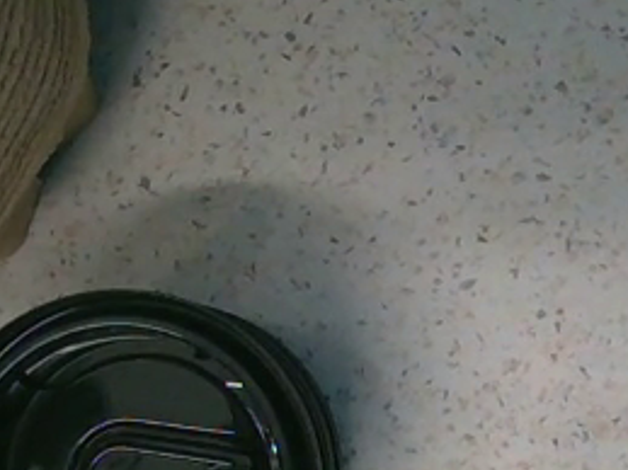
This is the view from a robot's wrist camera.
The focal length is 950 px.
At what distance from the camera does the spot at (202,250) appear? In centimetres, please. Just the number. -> 27.4
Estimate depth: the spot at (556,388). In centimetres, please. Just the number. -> 23.8
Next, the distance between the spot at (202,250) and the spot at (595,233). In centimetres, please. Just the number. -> 10.9
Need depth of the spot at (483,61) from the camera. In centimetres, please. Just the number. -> 26.0
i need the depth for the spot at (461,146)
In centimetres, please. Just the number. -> 25.7
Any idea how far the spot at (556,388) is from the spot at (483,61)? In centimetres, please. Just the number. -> 9.0
